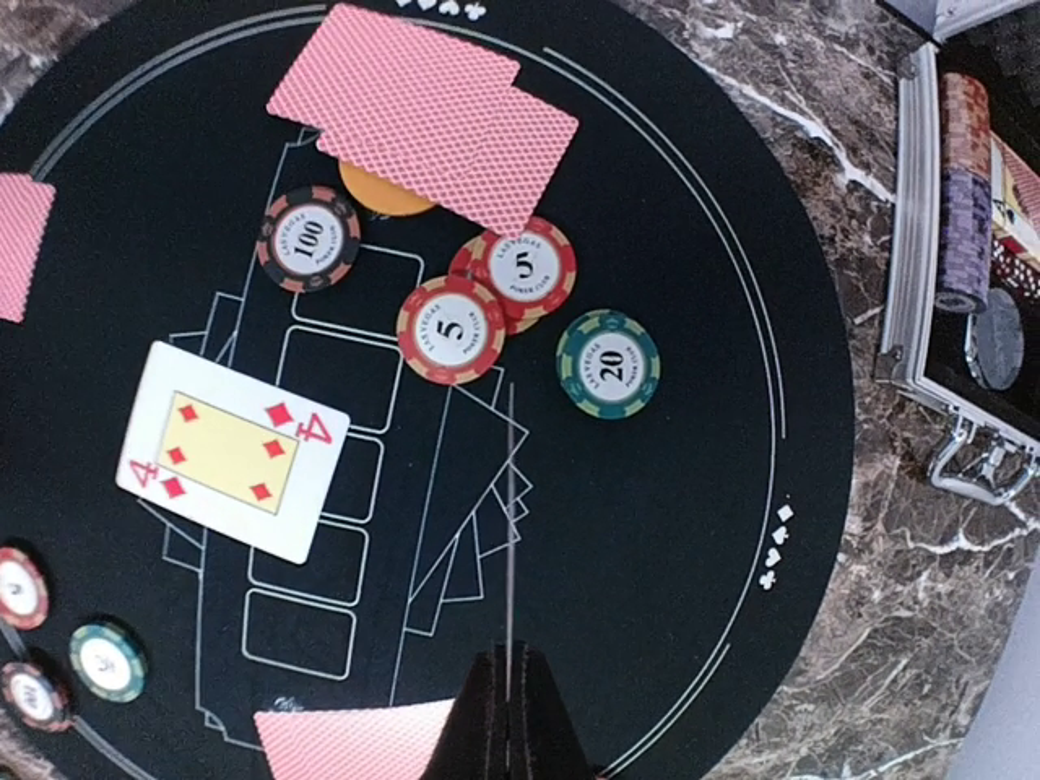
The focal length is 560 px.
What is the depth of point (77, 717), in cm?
18.5
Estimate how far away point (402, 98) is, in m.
0.20
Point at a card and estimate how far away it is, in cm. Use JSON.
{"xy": [225, 450], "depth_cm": 19.7}
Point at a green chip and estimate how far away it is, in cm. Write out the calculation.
Position in the image: (608, 358)
Endpoints: (570, 326), (646, 402)
Size in pixels = sqrt((646 - 570)^2 + (402 - 326)^2) = 107 px
Actual size: about 4.2 cm
Distance from the camera = focal length * actual size / size in pixels = 560 * 4.2 / 107 = 22.0 cm
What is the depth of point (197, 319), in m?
0.19
